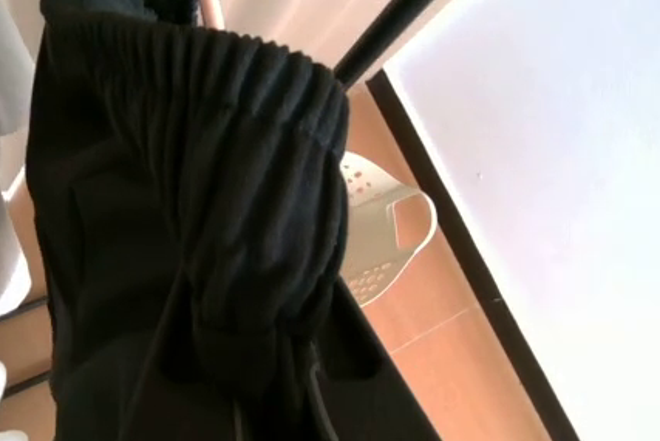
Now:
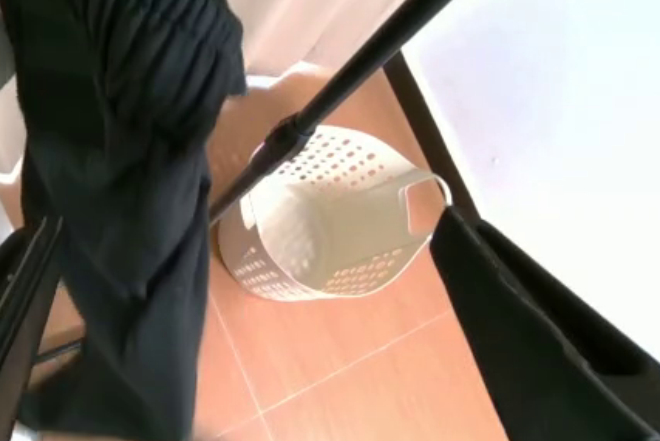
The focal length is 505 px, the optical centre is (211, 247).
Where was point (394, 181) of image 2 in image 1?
[381, 198]
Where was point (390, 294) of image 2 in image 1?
[383, 308]
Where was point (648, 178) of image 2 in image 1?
[623, 189]
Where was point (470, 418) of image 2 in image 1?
[467, 429]
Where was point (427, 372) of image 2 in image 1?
[422, 384]
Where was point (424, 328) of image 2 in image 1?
[417, 341]
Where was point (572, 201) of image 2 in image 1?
[554, 213]
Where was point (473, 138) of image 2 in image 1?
[458, 155]
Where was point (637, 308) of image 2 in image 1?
[622, 315]
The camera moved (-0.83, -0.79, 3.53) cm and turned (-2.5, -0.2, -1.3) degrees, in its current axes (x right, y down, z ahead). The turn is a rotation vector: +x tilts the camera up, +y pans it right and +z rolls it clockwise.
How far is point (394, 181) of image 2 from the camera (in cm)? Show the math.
In image 1: (381, 198)
Lens distortion: small
Corrected for the turn = (381, 198) rotated by (2.5, 0.2, 1.3) degrees = (385, 180)
Disparity in x = 385 - 394 = -9 px, too small to triangulate
Depth by eye: about 117.5 cm
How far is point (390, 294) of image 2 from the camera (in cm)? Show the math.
In image 1: (383, 308)
Lens distortion: small
Corrected for the turn = (383, 308) rotated by (2.5, 0.2, 1.3) degrees = (383, 290)
Disparity in x = 383 - 390 = -7 px, too small to triangulate
Depth by eye: about 143.0 cm
